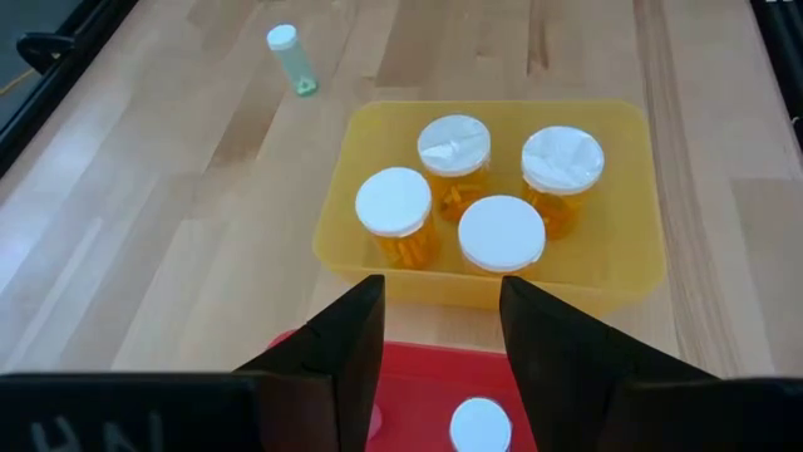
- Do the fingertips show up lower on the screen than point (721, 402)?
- no
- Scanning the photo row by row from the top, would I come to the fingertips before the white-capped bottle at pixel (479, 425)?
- yes
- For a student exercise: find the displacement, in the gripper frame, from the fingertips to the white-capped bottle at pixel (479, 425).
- 23 millimetres to the right, 86 millimetres down and 42 millimetres forward
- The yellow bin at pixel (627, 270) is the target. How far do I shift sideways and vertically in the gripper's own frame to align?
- 123 millimetres to the right and 50 millimetres down
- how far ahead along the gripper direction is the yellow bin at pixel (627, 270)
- about 124 millimetres
